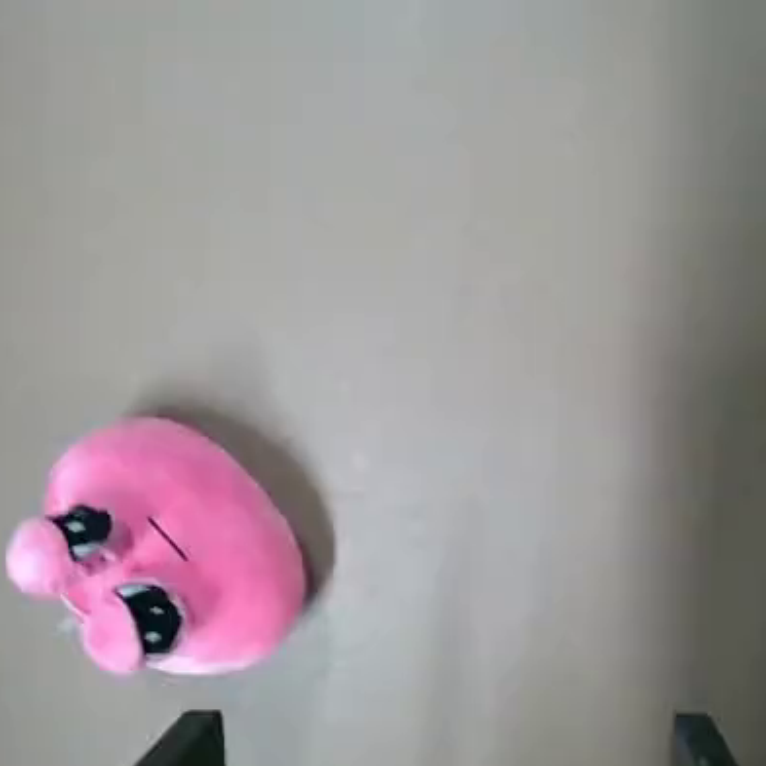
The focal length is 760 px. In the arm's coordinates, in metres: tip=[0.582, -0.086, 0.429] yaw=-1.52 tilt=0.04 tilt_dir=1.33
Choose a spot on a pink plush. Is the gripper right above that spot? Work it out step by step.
Pink plush: pixel (160, 570)
Where the gripper would land: (511, 479)
Error right in the image: about -0.211 m
Error up in the image: about -0.040 m
Image right, in the arm's axes = (cos(yaw), sin(yaw)) = (cos(-1.52), sin(-1.52)) = (0.051, -0.999)
Image up, in the arm's axes = (-sin(yaw), cos(yaw)) = (0.999, 0.051)
Move = error right * image right + error up * image up = -0.211 * (0.051, -0.999) + (-0.040) * (0.999, 0.051) = (-0.051, 0.209) m
Goal = tip + move = (0.582, -0.086) + (-0.051, 0.209) = (0.531, 0.123) m
Length of the move = sqrt((-0.051)^2 + 0.209^2) = 0.215 m
Lined up (within 0.02 m)? 0.215 >= 0.02, so no
